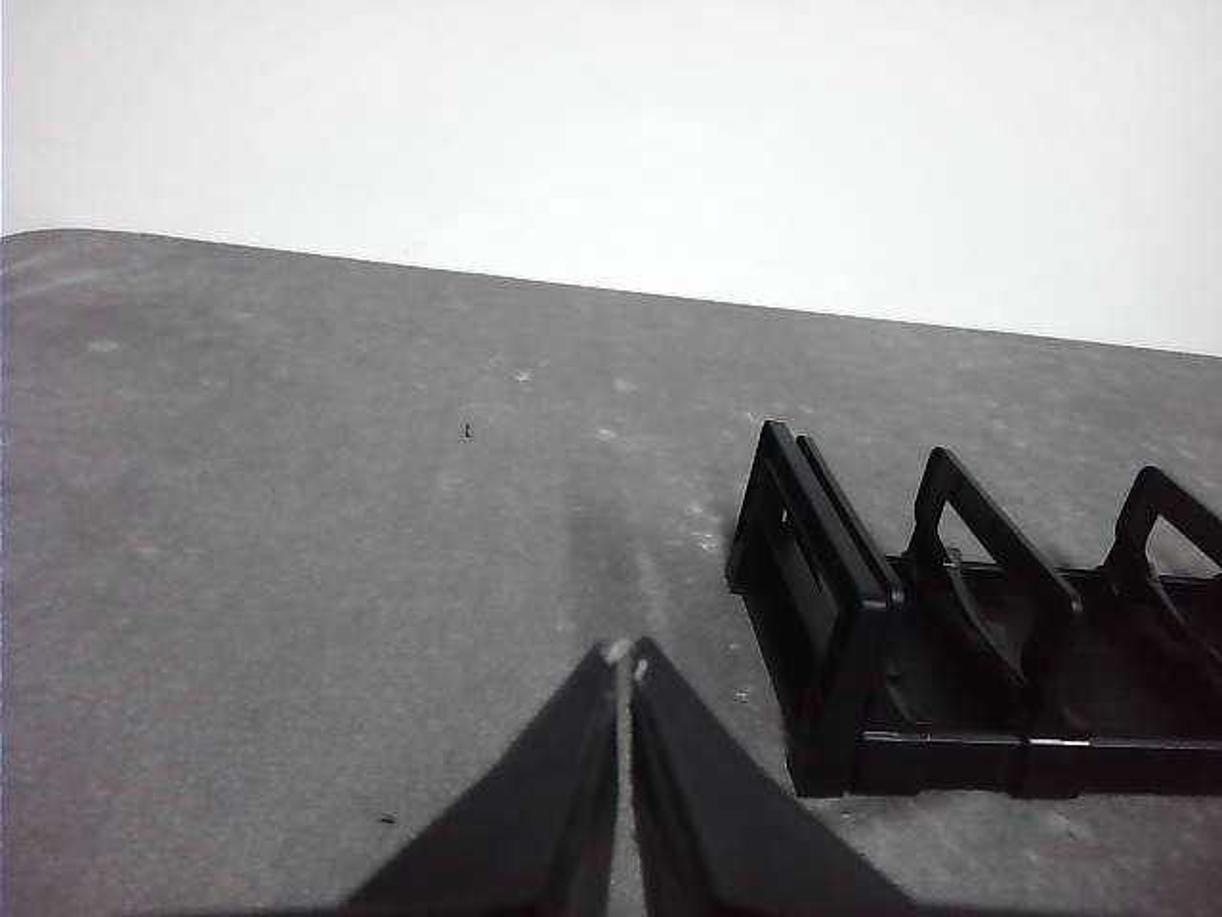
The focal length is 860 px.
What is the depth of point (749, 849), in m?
0.07
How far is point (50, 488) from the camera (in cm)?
36.9
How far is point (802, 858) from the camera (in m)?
0.07
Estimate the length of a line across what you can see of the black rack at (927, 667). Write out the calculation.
Real size ≈ 10.5 cm
Edge pixels: (973, 787), (976, 481)
Apparent size = √((976 − 973)² + (787 − 481)²) = 306 px
